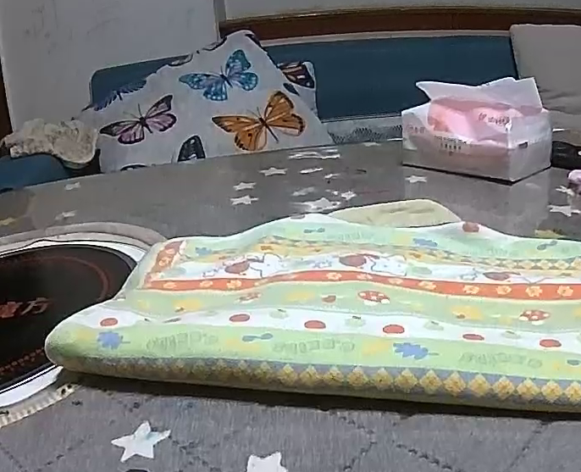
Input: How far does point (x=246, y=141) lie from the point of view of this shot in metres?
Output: Around 1.660 m
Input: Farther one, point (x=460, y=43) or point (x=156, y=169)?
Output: Point (x=460, y=43)
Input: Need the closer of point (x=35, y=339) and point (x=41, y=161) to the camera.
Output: Point (x=35, y=339)
